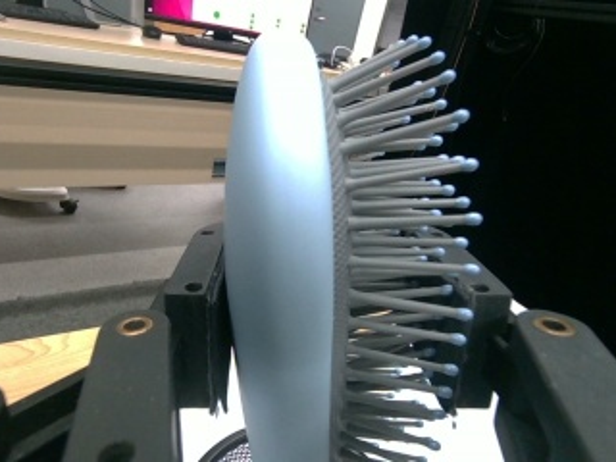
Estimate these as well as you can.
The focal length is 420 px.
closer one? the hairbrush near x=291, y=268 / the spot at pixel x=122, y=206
hairbrush near x=291, y=268
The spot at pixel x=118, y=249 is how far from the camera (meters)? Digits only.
1.491
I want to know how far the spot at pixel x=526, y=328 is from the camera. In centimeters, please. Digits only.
7.2
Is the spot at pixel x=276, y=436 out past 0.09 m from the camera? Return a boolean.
False
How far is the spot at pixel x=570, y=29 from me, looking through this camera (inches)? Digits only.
45.6
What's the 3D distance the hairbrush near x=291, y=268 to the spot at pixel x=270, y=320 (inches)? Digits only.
0.4
